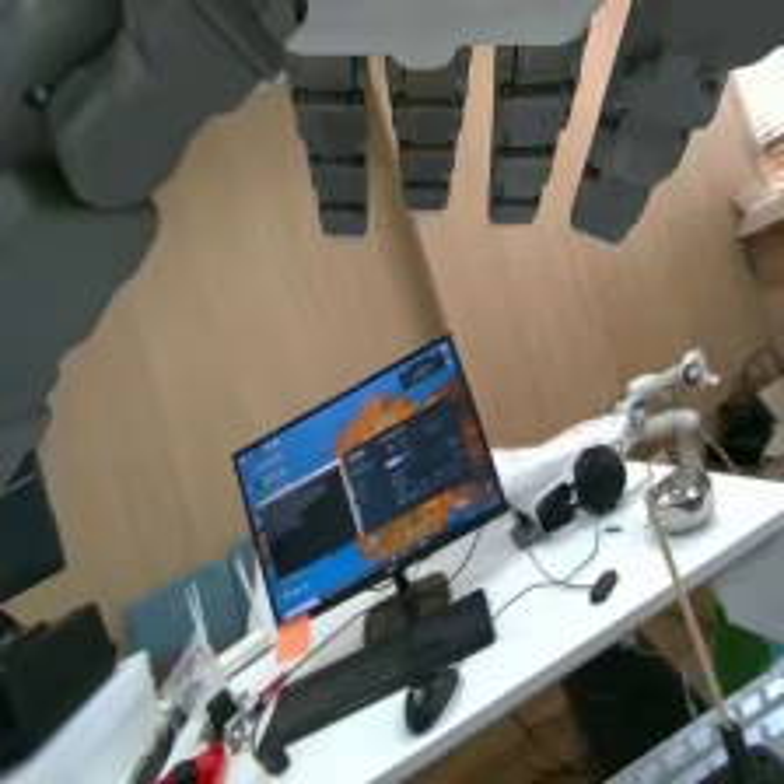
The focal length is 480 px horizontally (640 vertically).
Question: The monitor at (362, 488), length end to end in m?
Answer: 0.544 meters

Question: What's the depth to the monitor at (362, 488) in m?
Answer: 1.074 meters

